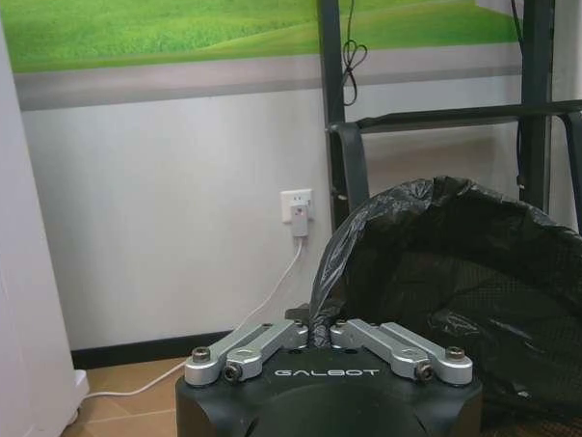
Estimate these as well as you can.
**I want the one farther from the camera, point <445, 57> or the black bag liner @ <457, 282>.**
Point <445, 57>.

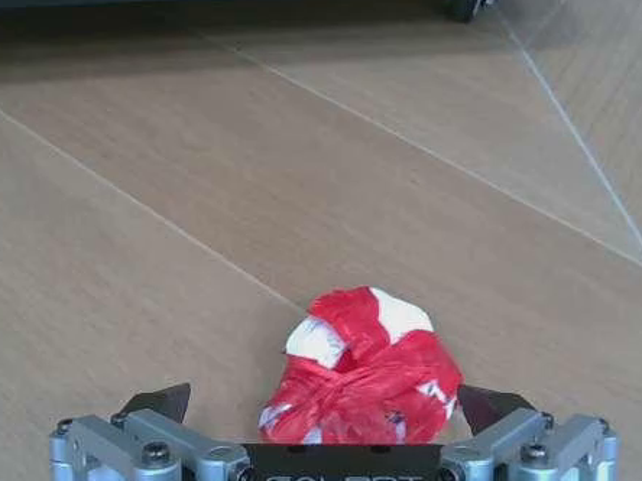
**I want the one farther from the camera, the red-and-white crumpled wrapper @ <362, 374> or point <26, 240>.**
Point <26, 240>.

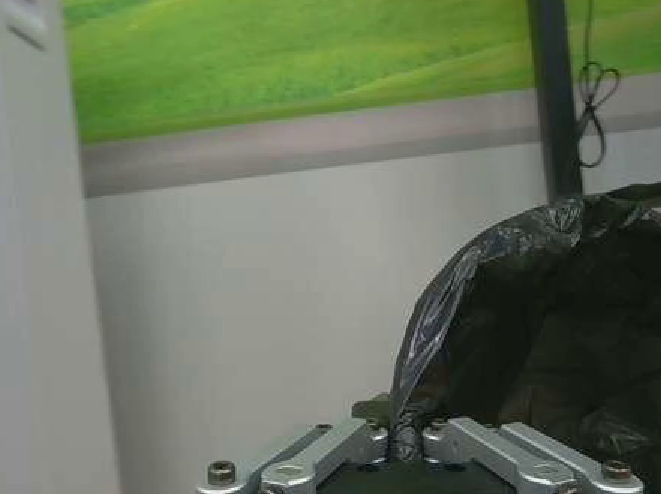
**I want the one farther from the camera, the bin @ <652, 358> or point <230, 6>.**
Point <230, 6>.

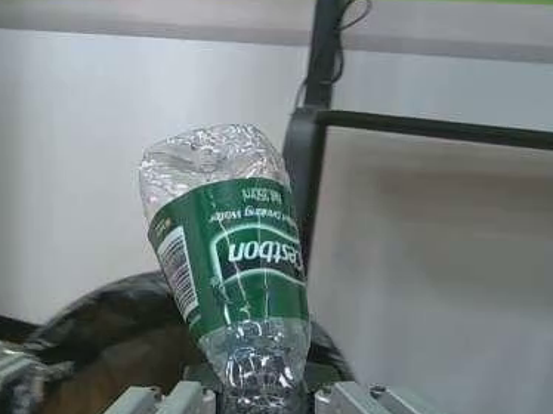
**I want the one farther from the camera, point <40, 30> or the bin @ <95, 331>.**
Point <40, 30>.

